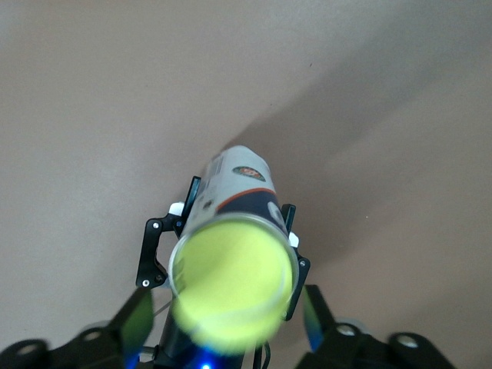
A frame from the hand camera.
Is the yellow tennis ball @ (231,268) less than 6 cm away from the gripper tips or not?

Yep

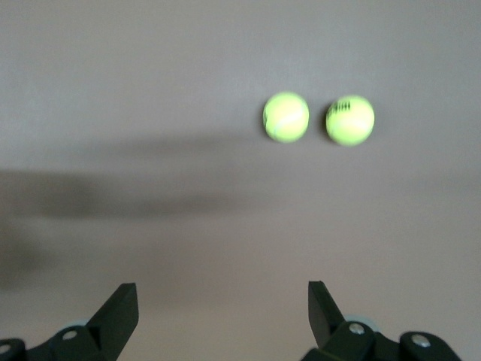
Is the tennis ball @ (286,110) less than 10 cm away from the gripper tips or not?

Nope

